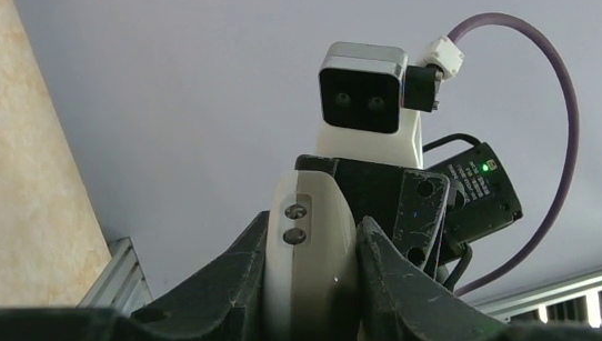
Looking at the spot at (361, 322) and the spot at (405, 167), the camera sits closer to the spot at (361, 322).
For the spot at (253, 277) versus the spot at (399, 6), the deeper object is the spot at (399, 6).
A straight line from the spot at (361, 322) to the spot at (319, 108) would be 63.1 centimeters long.
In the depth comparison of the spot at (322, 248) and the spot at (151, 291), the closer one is the spot at (322, 248).
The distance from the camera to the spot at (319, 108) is 72.2 centimeters.
